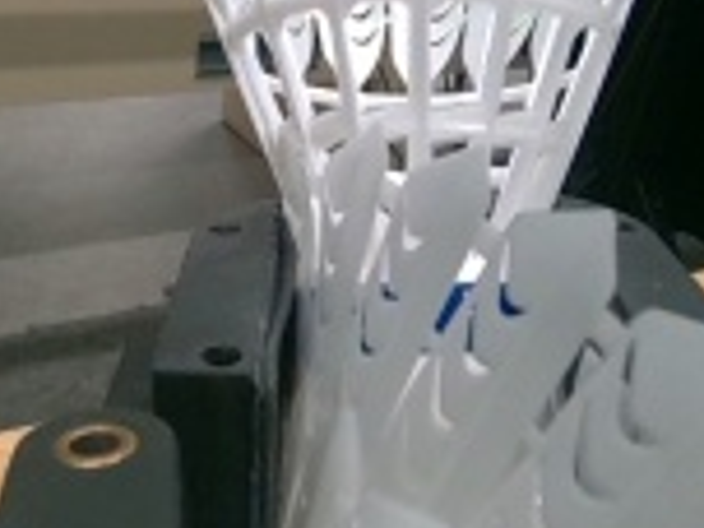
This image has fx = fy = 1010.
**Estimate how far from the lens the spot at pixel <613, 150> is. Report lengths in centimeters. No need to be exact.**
Roughly 151 cm.

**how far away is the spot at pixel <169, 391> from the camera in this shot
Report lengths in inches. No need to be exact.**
I'd say 3 in.

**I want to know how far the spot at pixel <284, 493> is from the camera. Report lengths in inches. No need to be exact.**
3 in, roughly.

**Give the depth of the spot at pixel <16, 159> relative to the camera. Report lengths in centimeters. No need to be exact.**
That's 187 cm.

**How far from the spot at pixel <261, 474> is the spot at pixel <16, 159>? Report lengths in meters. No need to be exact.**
1.91 m or so.

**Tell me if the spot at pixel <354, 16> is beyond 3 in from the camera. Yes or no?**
Yes

